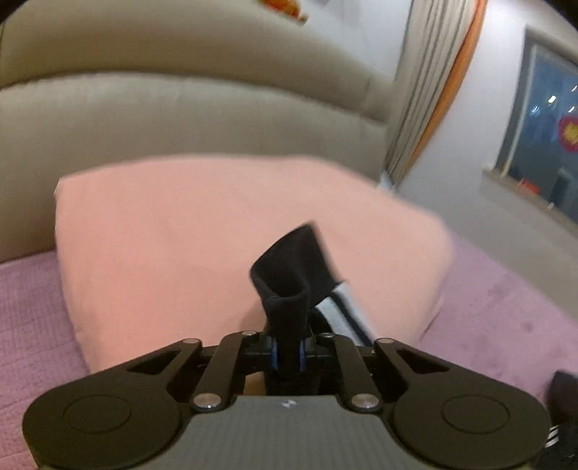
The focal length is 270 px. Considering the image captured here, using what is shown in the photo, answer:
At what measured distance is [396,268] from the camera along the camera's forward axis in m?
0.306

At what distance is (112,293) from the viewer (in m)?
0.169

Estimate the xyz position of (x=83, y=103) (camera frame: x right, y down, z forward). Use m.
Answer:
(-0.373, -0.280, 0.329)

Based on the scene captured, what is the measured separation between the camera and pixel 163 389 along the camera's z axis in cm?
6.1

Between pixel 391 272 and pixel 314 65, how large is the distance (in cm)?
76.6

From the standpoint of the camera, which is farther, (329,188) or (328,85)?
(328,85)

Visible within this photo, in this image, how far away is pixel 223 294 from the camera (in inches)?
7.72

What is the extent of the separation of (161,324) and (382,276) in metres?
0.227

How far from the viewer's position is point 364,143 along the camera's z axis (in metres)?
1.136

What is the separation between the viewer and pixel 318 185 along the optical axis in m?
0.432

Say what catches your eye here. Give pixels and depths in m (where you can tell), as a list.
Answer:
- beige headboard (180, 108): 0.481 m
- dark cuff (292, 274)
- pink pillow (202, 246): 0.230 m

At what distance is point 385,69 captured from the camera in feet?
4.253

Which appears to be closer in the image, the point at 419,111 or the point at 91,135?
the point at 91,135

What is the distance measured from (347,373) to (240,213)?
24.3cm

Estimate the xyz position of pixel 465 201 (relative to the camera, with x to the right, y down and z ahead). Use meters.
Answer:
(1.218, -0.371, 1.513)

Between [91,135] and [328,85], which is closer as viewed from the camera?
[91,135]

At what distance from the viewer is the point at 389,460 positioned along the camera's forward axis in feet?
0.126

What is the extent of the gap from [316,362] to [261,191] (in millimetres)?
289
